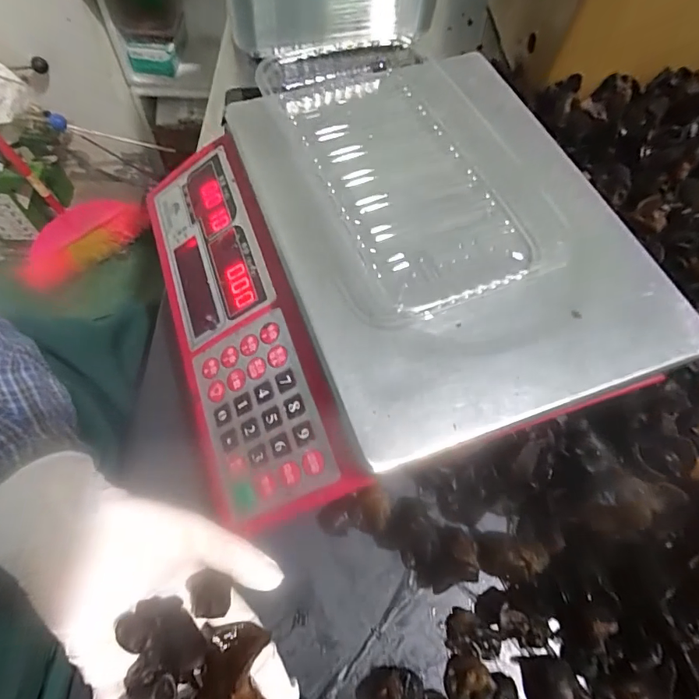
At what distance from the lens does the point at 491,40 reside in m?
0.55

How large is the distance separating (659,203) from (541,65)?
0.736ft

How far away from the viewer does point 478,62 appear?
357mm

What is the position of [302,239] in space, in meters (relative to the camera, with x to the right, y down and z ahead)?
(-0.030, -0.070, 0.277)

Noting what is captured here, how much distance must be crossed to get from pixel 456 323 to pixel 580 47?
0.36 m

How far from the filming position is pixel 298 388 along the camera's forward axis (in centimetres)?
26.7

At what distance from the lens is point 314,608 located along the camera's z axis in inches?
10.96

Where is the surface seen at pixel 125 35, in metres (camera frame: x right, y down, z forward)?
(-0.547, -0.764, 1.048)

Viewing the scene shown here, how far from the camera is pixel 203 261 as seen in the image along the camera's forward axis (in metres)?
0.33

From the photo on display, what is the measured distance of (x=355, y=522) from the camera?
0.30 meters

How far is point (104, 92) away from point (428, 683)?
1.46 m

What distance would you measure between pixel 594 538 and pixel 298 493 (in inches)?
7.56

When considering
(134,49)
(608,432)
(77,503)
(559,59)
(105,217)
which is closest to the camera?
(77,503)

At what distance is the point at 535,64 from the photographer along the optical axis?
468 mm

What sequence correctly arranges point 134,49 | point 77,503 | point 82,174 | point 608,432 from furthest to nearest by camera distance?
point 82,174
point 134,49
point 608,432
point 77,503

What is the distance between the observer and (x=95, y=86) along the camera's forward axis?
45.54 inches

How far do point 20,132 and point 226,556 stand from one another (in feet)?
4.39

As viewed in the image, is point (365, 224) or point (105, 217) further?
point (105, 217)

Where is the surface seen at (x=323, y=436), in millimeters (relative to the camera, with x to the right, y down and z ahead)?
(-16, 51, 252)

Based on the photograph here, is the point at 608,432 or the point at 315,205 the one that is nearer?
the point at 315,205

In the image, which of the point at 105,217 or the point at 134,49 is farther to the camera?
the point at 105,217

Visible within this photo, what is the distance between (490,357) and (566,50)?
0.38 metres

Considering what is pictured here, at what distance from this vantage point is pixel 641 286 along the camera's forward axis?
0.27 m
